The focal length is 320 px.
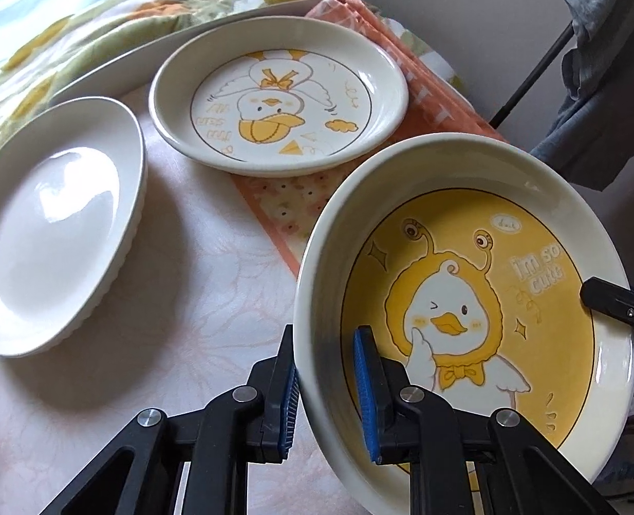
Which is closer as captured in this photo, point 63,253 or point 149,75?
point 63,253

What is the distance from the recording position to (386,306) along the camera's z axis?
141 millimetres

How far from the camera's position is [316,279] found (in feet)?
0.38

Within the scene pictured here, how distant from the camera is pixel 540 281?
149 mm

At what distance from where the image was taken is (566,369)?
13.2cm

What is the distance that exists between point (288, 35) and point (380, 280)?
0.24 m

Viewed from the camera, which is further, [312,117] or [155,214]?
[312,117]

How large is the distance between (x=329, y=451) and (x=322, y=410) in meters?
0.01

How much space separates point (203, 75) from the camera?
221mm

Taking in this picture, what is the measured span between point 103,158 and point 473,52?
72.8cm

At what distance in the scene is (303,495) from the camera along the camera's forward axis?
12.8 cm

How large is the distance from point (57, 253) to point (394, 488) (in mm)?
227

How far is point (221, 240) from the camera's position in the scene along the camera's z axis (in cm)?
17.7

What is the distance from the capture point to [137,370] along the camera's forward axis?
14.2cm

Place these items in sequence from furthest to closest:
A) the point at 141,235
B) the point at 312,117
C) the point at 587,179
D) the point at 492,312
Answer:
the point at 587,179
the point at 312,117
the point at 141,235
the point at 492,312

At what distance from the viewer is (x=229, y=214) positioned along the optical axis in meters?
0.18

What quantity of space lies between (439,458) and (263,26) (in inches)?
12.33

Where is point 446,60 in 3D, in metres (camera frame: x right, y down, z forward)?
(0.307, -0.474, 0.611)

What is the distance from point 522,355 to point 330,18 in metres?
0.31

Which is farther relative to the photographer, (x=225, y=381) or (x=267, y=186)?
(x=267, y=186)

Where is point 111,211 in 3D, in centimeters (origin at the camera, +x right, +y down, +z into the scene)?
(-13.5, -3.0, 17.5)

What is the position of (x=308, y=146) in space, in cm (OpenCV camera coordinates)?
(-0.6, -7.6, 20.9)

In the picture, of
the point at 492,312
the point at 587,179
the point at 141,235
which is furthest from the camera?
the point at 587,179
